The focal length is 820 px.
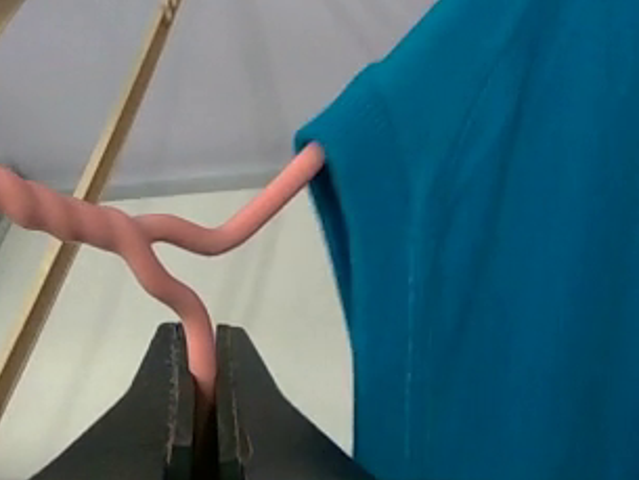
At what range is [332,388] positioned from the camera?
2.170 ft

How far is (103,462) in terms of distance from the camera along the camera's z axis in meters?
0.08

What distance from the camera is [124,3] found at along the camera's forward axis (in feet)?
2.36

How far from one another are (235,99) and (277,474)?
72.9 centimetres

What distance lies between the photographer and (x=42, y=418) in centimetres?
72.9

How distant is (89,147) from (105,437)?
835 mm

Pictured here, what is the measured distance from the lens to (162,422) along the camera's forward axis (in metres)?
0.10

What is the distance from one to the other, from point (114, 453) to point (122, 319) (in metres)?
0.72

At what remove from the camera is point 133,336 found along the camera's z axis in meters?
0.76

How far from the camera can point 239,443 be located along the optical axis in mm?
91

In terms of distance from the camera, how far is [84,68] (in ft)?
2.60

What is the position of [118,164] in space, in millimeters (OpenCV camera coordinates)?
(-225, -84, 899)

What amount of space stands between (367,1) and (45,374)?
0.45 m

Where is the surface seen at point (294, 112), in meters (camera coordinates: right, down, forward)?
(-0.026, -0.123, 0.792)

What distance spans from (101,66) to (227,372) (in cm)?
72.3

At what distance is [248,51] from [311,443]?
2.235 feet

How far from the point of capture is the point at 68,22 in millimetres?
748

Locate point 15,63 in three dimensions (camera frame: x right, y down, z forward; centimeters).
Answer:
(-30.8, -17.9, 80.2)
